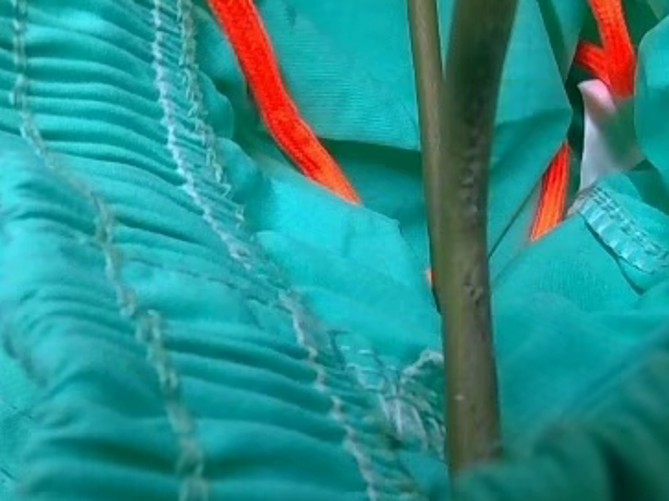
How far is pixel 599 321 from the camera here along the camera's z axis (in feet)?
0.295

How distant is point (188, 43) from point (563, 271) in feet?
0.194

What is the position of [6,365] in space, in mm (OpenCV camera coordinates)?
(-48, 17, 108)

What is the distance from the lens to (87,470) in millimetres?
85

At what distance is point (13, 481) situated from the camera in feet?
0.358

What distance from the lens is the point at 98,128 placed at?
89mm

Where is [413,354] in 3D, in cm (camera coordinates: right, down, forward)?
(1.0, 1.3, 8.7)

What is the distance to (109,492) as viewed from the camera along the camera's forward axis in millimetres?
85

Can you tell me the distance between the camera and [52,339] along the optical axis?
86mm

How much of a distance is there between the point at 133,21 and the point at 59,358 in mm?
43

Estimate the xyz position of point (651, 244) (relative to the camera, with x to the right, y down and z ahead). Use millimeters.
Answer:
(43, -1, 97)

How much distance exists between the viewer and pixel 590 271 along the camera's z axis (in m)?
0.098

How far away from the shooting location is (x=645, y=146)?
10.2 centimetres

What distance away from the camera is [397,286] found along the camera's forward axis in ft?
0.302
